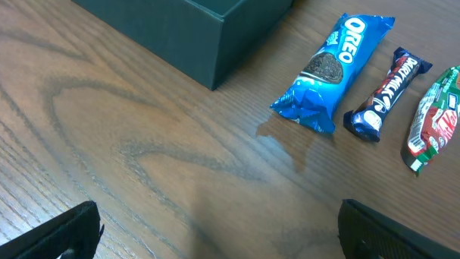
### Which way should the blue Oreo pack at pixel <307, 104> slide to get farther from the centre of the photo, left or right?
right

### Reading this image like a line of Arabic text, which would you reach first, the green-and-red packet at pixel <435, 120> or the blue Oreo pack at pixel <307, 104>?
the green-and-red packet

